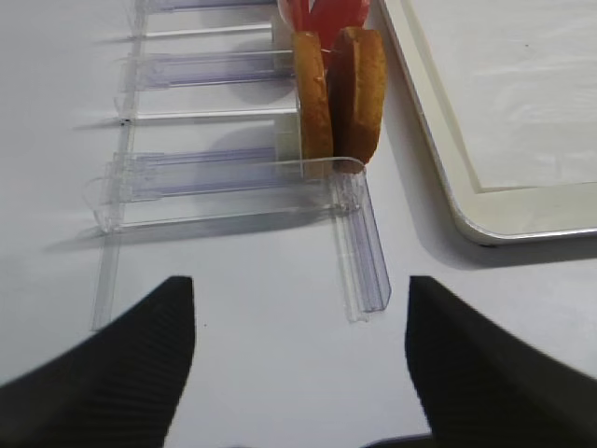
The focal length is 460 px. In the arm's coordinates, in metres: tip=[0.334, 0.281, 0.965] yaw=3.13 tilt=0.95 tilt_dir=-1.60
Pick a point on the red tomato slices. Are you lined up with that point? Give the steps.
Red tomato slices: at (322, 14)
Spot straight below the gripper: (294, 411)
Error right in the picture ≈ 0.025 m
Error up in the picture ≈ 0.291 m
Picture right, in the arm's axes = (cos(yaw), sin(yaw)) = (cos(3.13), sin(3.13)) = (-1.000, 0.012)
Picture up, in the arm's axes = (-sin(yaw), cos(yaw)) = (-0.012, -1.000)
Move = error right × picture right + error up × picture up = 0.025 × (-1.000, 0.012) + 0.291 × (-0.012, -1.000) = (-0.028, -0.291) m
Target = tip + move = (0.334, 0.281) + (-0.028, -0.291) = (0.306, -0.010) m
Length of the move = √((-0.028)² + (-0.291)²) = 0.292 m
Lined up (within 0.02 m)? 0.292 ≥ 0.02, so no
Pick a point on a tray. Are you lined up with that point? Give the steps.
Tray: at (438, 140)
Spot straight below the gripper: (294, 411)
Error right in the picture ≈ 0.117 m
Error up in the picture ≈ 0.196 m
Picture right, in the arm's axes = (cos(yaw), sin(yaw)) = (cos(3.13), sin(3.13)) = (-1.000, 0.012)
Picture up, in the arm's axes = (-sin(yaw), cos(yaw)) = (-0.012, -1.000)
Move = error right × picture right + error up × picture up = 0.117 × (-1.000, 0.012) + 0.196 × (-0.012, -1.000) = (-0.119, -0.195) m
Target = tip + move = (0.334, 0.281) + (-0.119, -0.195) = (0.215, 0.086) m
Length of the move = √((-0.119)² + (-0.195)²) = 0.228 m
Lined up (within 0.02 m)? 0.228 ≥ 0.02, so no
